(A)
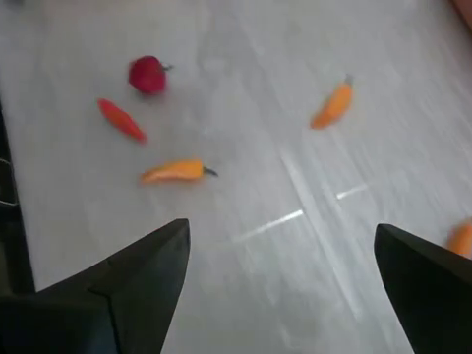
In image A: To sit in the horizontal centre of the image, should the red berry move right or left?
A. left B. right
B. right
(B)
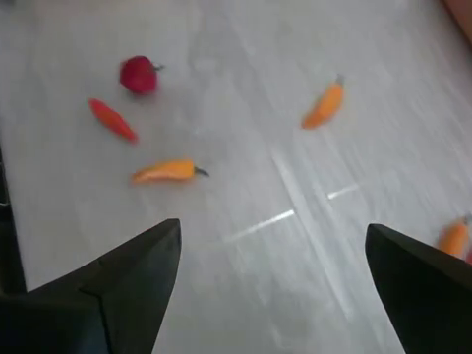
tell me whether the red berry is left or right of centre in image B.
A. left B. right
A. left
